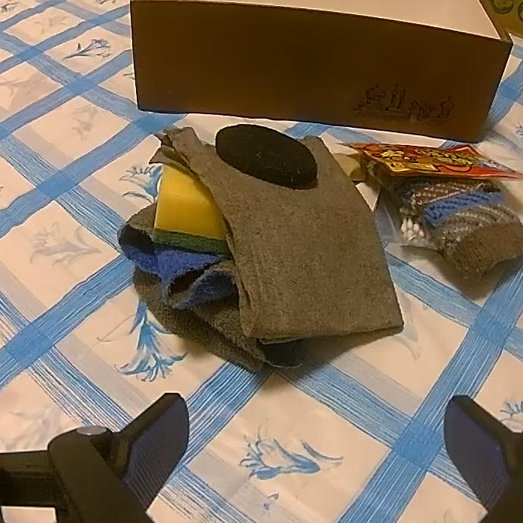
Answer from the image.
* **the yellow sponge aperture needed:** 40 millimetres.
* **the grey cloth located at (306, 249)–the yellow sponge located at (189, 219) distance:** 74 millimetres.
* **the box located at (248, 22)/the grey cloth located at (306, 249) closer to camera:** The grey cloth.
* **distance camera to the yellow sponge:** 331 millimetres.
